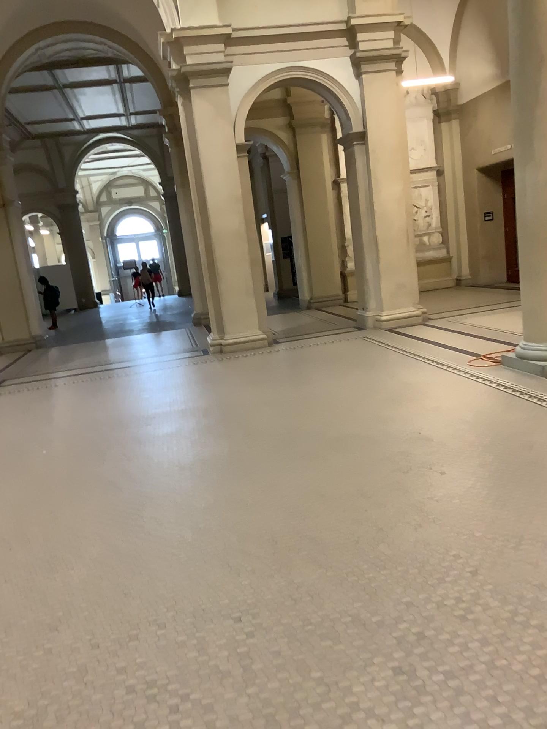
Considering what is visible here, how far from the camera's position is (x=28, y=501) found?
163 inches

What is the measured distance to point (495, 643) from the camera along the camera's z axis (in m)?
2.23

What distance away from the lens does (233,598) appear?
2705 mm

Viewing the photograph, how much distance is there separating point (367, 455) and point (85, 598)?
6.97ft

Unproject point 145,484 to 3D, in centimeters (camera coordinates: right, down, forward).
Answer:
(-88, 88, 420)

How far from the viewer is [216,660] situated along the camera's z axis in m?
2.31

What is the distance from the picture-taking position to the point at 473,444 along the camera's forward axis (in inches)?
167

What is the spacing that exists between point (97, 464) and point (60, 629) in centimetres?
212

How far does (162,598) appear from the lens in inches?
109

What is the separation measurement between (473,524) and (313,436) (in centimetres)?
185

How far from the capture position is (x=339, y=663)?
221 centimetres

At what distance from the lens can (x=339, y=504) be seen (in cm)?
353

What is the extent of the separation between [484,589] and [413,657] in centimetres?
54

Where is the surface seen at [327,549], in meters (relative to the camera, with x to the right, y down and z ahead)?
(0.28, 0.96, 3.02)

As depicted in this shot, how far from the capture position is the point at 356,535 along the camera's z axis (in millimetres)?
3131

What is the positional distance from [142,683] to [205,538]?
1092 millimetres

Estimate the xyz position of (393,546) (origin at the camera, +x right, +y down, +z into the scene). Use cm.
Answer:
(59, 93, 298)
